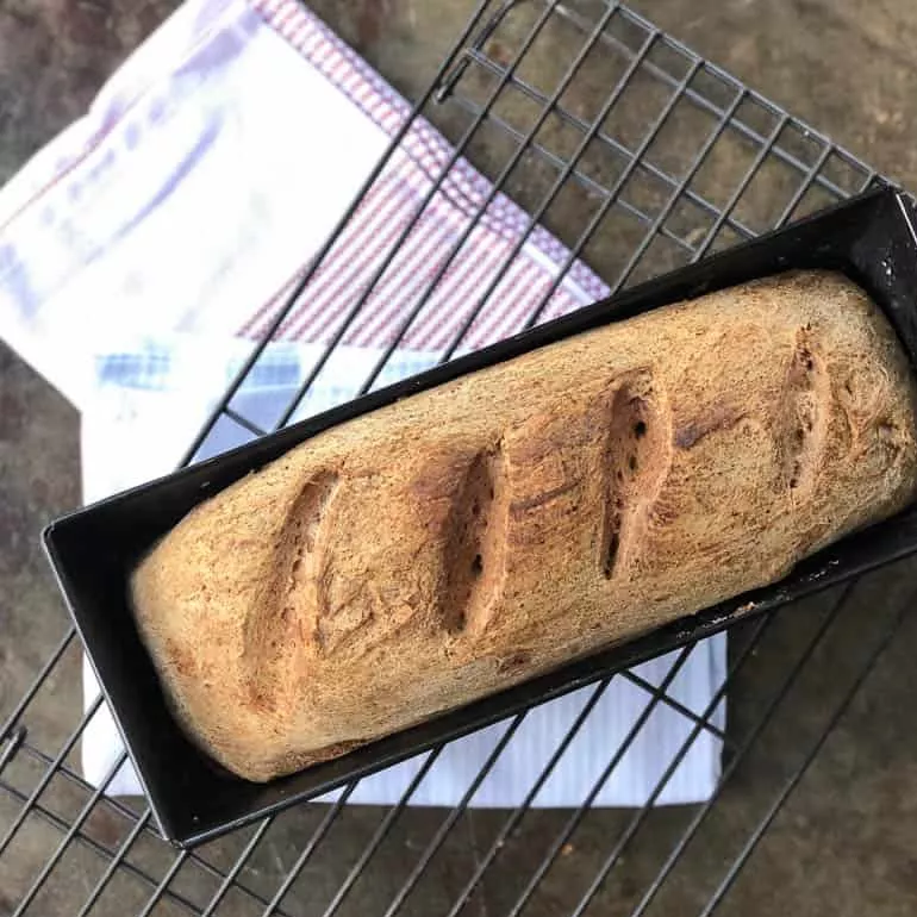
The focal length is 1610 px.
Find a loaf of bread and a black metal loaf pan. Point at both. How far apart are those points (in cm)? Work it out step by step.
Loaf of bread: at (530, 516), depth: about 50.1 cm
Black metal loaf pan: at (816, 238), depth: about 54.2 cm
Offset in the image plane: about 13.5 cm
Depth offset = 54.2 - 50.1 = 4.1 cm
Straight-line distance = sqrt(offset in the image plane^2 + depth offset^2) = sqrt(13.5^2 + 4.1^2) = 14.1 cm
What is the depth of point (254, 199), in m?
0.65
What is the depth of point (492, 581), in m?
0.51
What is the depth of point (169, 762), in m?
0.53
